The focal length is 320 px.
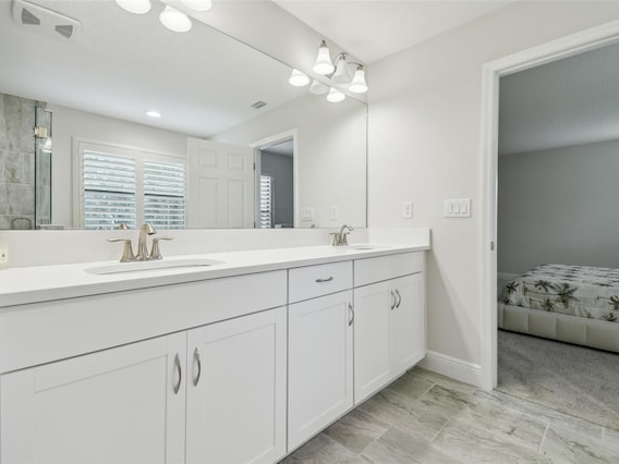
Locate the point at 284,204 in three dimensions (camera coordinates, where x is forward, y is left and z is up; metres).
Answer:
(2.06, 0.16, 0.18)

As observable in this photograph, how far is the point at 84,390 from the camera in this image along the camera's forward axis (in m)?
0.81

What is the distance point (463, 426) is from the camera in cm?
155

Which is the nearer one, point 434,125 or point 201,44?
point 201,44

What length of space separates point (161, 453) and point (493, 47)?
2.53 meters

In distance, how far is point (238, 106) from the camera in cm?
180

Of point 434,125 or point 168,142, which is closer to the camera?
point 168,142

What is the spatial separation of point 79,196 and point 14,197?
7.3 inches

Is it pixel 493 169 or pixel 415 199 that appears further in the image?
pixel 415 199

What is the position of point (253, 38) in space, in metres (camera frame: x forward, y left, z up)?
(1.81, 0.32, 1.10)

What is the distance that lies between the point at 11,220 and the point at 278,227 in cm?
122

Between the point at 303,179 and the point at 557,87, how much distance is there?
265cm

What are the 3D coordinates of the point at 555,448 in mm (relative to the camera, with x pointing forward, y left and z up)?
(1392, -1114, -980)

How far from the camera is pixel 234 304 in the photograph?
1.10 meters

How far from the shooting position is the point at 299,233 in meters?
2.13

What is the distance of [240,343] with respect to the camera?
110 cm

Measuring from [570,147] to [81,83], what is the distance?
248 inches

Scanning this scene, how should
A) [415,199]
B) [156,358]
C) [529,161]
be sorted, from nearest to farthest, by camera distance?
[156,358] < [415,199] < [529,161]

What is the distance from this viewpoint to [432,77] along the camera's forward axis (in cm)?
215

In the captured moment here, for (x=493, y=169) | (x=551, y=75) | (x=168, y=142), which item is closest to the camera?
(x=168, y=142)

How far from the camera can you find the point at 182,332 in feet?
3.19

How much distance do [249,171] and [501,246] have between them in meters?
5.47

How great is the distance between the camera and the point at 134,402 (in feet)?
2.89
